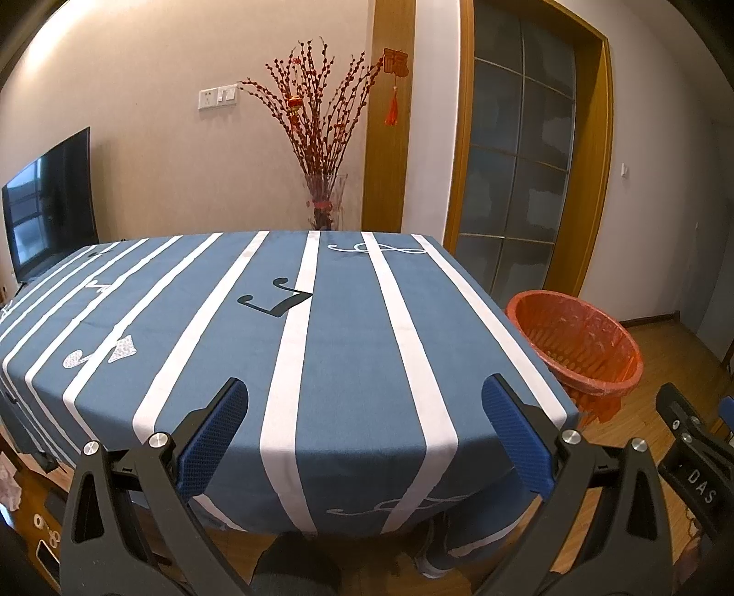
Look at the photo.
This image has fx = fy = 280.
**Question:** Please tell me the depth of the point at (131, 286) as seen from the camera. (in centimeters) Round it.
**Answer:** Somewhere near 39 centimeters.

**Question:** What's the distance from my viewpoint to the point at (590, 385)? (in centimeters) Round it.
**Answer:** Maybe 27 centimeters.

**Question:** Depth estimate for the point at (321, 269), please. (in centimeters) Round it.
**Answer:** 49 centimeters.

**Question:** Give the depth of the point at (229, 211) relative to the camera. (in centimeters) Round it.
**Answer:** The point at (229, 211) sits about 103 centimeters away.

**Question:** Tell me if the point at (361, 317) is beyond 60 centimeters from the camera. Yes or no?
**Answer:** no

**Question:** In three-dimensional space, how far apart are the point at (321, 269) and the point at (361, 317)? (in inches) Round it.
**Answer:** Looks like 6 inches.

